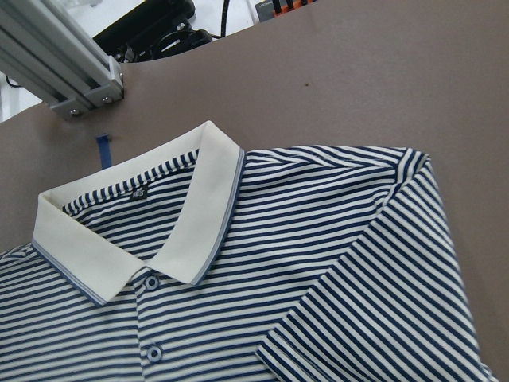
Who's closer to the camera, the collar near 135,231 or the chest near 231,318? The chest is the nearer one.
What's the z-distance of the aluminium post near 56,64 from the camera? Depth: 0.286 meters.
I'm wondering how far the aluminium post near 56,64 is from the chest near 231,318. Somewhere around 0.234 meters.
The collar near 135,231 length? Around 0.158 meters, longest side.
